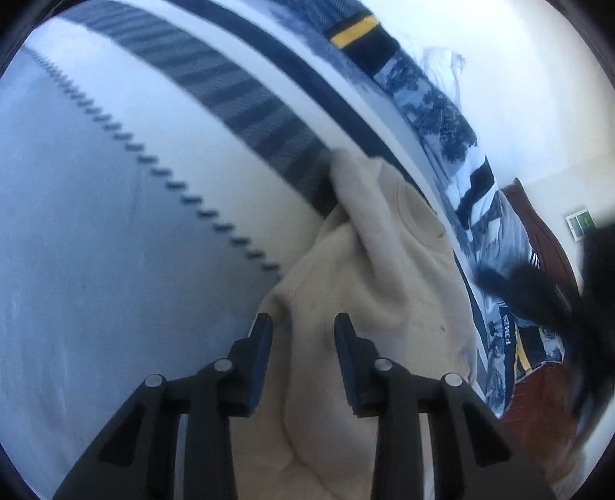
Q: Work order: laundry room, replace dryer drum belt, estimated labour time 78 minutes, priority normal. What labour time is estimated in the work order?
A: 78 minutes
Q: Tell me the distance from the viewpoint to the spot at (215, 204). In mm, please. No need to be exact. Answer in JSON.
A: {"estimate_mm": 140}
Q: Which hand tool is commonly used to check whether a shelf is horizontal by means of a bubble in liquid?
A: A spirit level
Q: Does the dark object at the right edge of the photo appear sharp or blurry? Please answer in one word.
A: Blurry
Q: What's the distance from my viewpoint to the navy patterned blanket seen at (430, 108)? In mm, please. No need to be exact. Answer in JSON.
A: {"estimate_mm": 523}
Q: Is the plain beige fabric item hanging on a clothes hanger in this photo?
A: No, the beige fabric item is not on a hanger.
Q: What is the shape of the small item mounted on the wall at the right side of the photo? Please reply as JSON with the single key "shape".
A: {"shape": "rectangle"}
